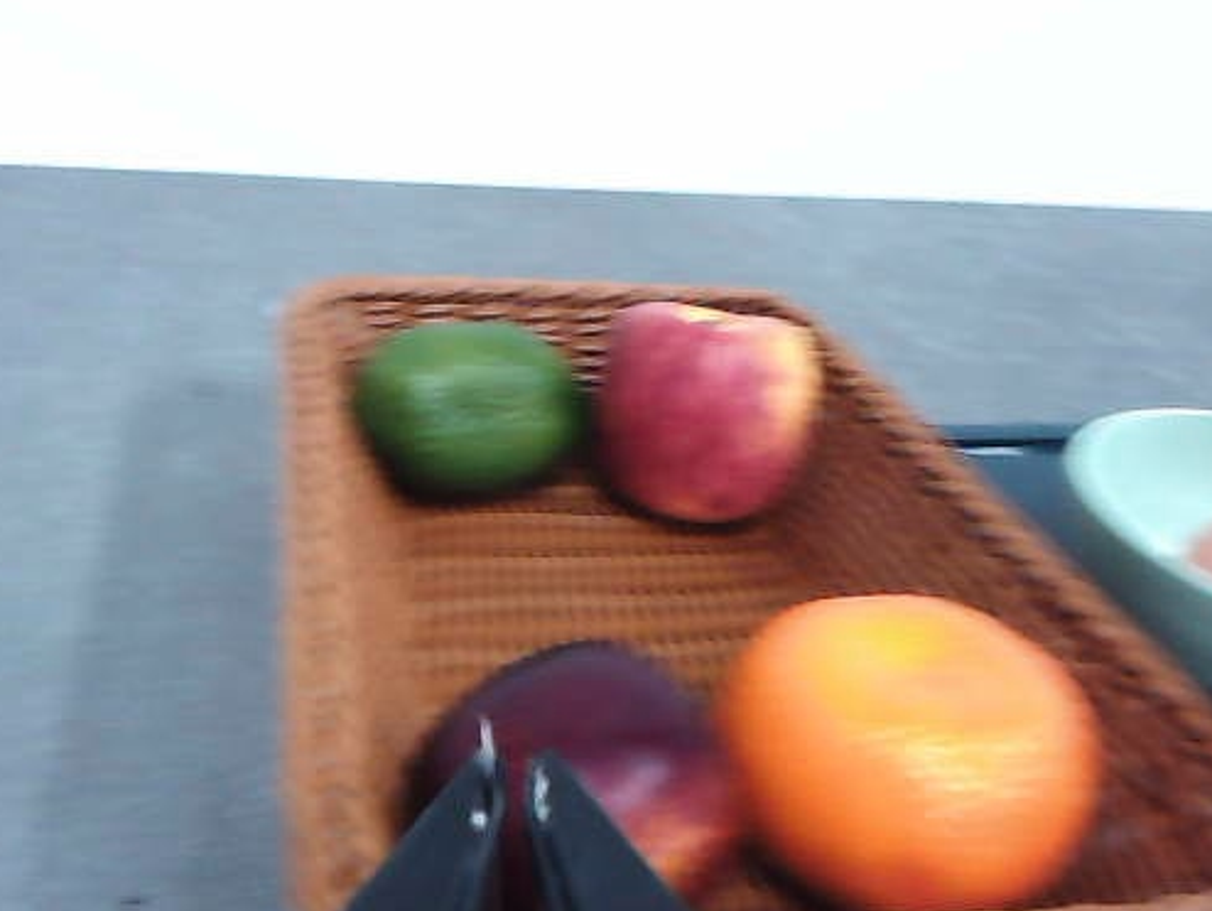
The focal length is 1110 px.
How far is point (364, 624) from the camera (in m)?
0.266
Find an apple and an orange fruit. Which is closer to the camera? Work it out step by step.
Apple: at (707, 401), depth ≈ 34.5 cm
Orange fruit: at (916, 750), depth ≈ 22.2 cm
Compare the depths: 22.2 < 34.5
Closer: orange fruit
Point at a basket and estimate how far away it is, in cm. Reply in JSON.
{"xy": [413, 597], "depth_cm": 33.6}
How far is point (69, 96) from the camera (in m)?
0.649
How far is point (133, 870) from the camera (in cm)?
26.1
